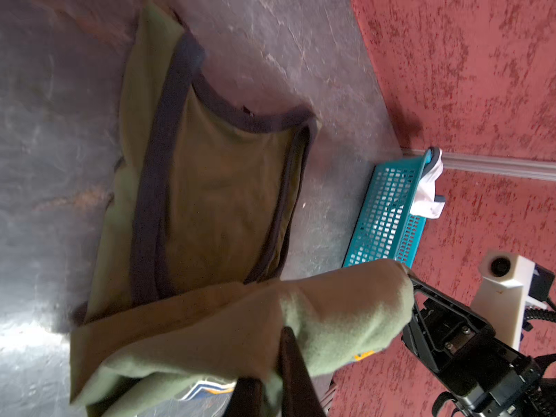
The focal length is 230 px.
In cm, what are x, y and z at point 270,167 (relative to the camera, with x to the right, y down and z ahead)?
(-1.0, -4.8, 29.2)

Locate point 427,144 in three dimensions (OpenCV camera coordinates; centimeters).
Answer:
(43.6, -17.6, 69.0)

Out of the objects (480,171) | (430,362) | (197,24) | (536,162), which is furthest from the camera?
(480,171)

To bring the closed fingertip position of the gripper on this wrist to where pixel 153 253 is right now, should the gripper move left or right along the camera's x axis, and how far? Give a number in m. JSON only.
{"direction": "left", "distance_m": 0.103}

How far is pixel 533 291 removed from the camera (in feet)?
0.76

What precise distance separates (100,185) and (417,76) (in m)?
0.55

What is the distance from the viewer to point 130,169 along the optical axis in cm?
17.4

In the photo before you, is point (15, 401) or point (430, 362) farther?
point (430, 362)

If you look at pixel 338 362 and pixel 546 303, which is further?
pixel 546 303

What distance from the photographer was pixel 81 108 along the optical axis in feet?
0.48

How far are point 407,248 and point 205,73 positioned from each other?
67.2 cm

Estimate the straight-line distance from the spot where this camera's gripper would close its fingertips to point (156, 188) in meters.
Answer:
0.15

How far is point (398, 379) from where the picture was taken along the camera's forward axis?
660 mm

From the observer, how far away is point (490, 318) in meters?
0.24

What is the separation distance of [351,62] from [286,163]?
0.703ft

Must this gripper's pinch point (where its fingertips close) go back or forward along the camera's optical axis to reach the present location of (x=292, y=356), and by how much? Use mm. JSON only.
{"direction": "back", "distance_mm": 17}

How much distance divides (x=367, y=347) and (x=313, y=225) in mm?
290

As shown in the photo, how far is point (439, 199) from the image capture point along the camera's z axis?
656 millimetres

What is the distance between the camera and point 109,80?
153 millimetres

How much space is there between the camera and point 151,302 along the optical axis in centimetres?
20.5

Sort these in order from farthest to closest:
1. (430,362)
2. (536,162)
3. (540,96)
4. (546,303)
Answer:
(536,162)
(540,96)
(546,303)
(430,362)

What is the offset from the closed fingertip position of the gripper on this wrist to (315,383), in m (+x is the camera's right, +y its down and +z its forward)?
(0.097, 0.362, 0.501)

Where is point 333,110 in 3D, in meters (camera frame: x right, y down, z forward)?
(0.089, -0.146, 0.375)

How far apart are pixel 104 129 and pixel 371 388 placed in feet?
2.81

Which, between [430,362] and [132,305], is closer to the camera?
[132,305]

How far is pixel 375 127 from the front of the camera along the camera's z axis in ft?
1.71

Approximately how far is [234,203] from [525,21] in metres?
0.44
